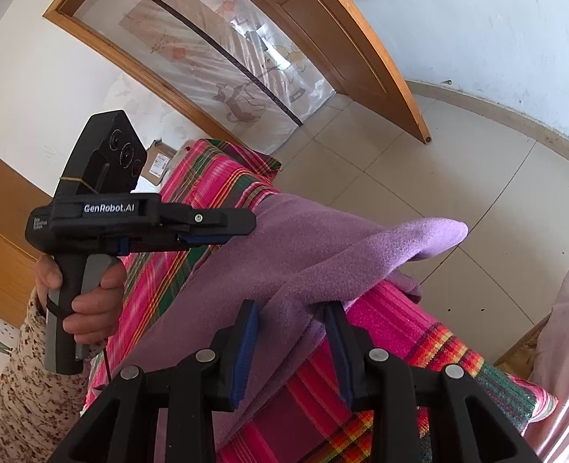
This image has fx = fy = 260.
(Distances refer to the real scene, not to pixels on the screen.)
d(the spot at pixel (417, 199), the spot at pixel (467, 166)): 260 mm
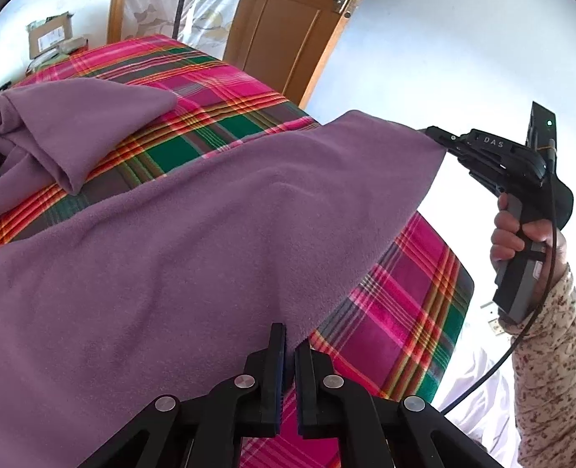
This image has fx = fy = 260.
d(the spot at pixel (474, 249), the spot at pixel (127, 208)): 1257 mm
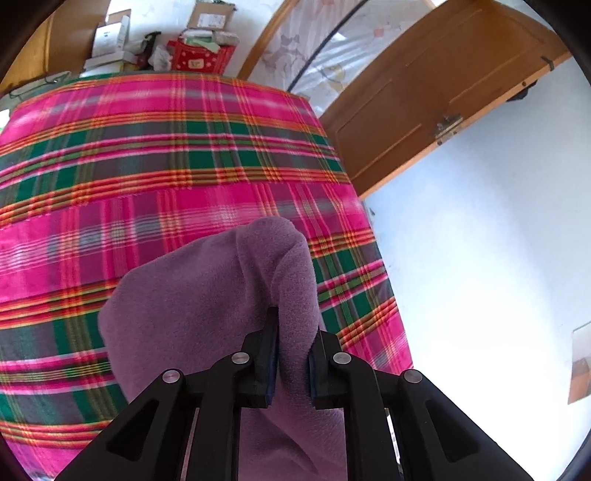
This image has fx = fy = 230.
d(the spot at pixel (136, 92), the spot at pixel (291, 421)): 498 mm
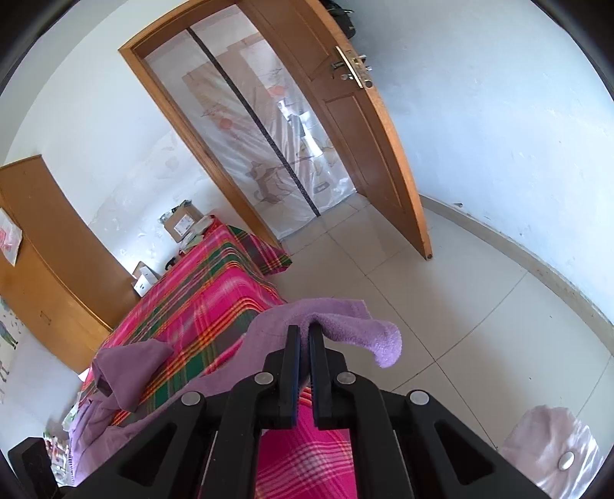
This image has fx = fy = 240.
d(the spot at pixel (347, 218), the spot at pixel (209, 108)): 1287 mm
